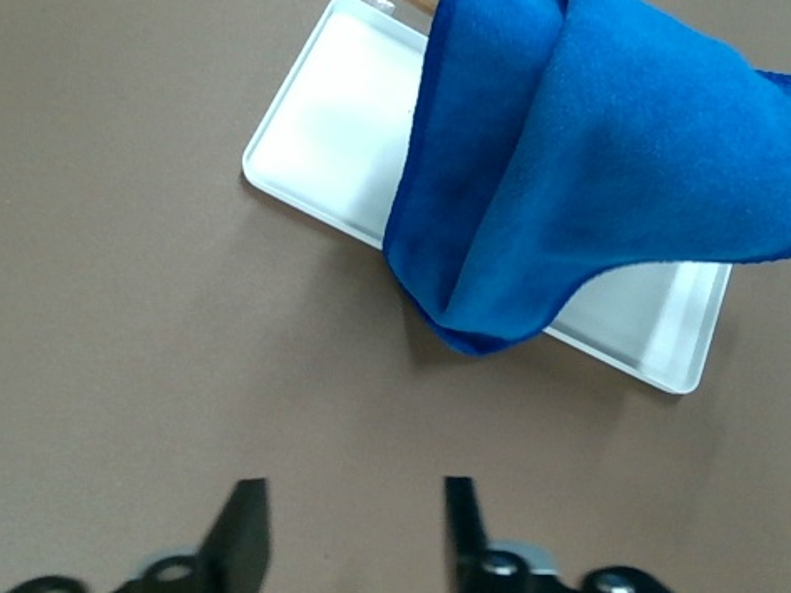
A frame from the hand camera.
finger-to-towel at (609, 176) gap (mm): 116
